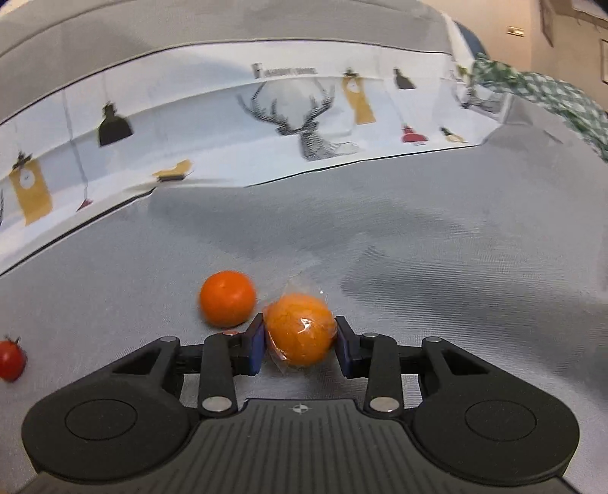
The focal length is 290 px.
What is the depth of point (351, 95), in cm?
47.5
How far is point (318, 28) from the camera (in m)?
0.414
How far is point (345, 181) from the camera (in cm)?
34.7
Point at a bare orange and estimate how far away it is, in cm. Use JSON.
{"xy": [227, 298], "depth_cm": 16.3}
